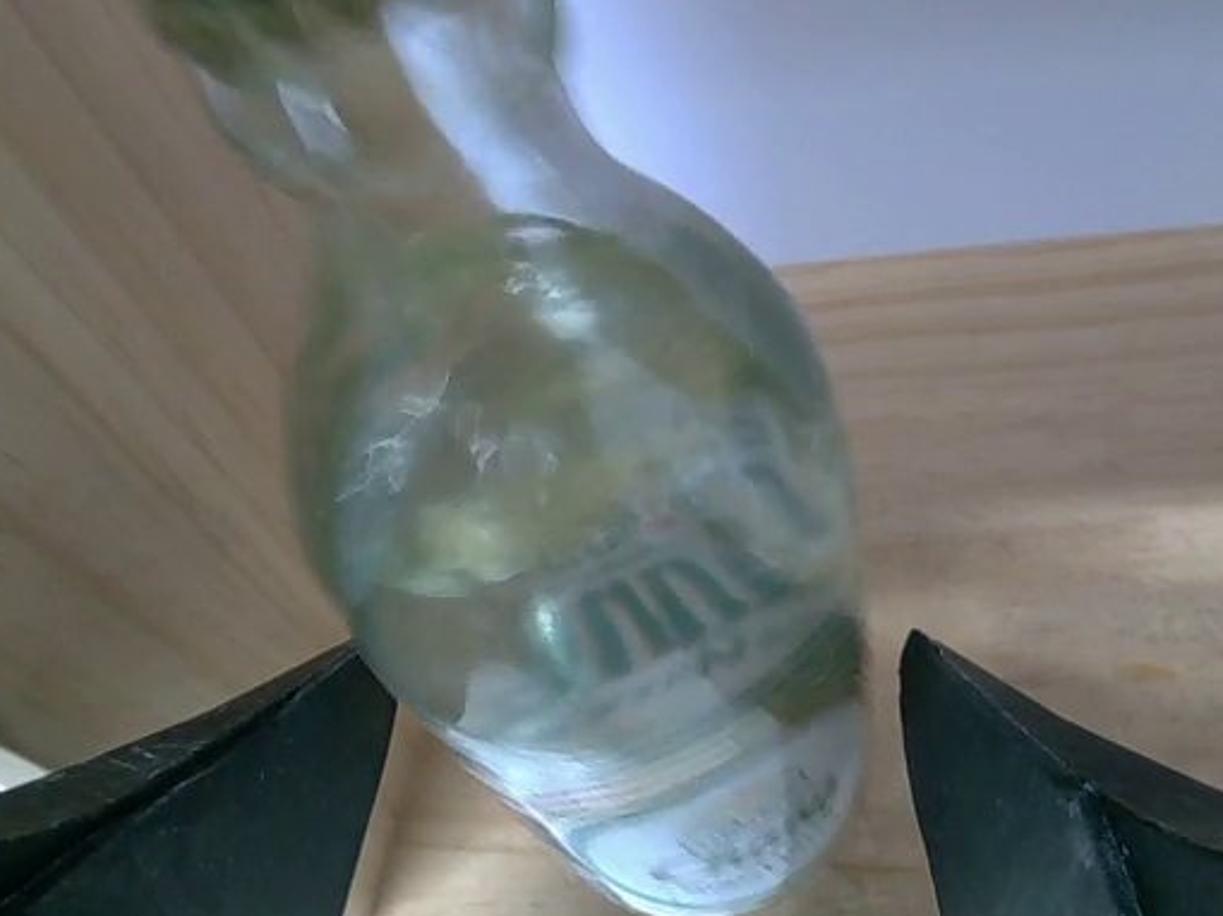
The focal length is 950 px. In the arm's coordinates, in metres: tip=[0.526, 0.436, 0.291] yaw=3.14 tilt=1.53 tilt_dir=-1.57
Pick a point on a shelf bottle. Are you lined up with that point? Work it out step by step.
Shelf bottle: pixel (588, 526)
Spot straight below the gripper: (642, 660)
Offset right in the image ≈ 0.010 m (measured parallel to the ground, though from here the point appears left of the landing spot)
Offset up in the image ≈ -0.018 m (measured parallel to the ground, though from here the point appears above the landing spot)
Image right, in the arm's axes = (cos(yaw), sin(yaw)) = (cos(3.14), sin(3.14)) = (-1.000, 0.002)
Image up, in the arm's axes = (-sin(yaw), cos(yaw)) = (-0.002, -1.000)
Move = offset right × image right + offset up × image up = 0.010 × (-1.000, 0.002) + (-0.018) × (-0.002, -1.000) = (-0.010, 0.018) m
Goal = tip + move = (0.526, 0.436) + (-0.010, 0.018) = (0.516, 0.454) m
Length of the move = √((-0.010)² + 0.018²) = 0.021 m
Lined up (within 0.02 m)? 0.021 ≥ 0.02, so no
